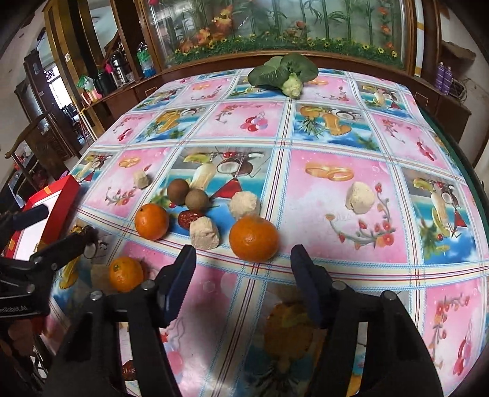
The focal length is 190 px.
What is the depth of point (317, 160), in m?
0.194
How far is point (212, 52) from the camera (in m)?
0.968
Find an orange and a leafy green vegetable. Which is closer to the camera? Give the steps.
Orange: at (253, 237), depth ≈ 12.0 cm
Leafy green vegetable: at (287, 72), depth ≈ 28.4 cm
Depths: 12.0 < 28.4
Answer: orange
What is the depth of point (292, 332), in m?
0.101
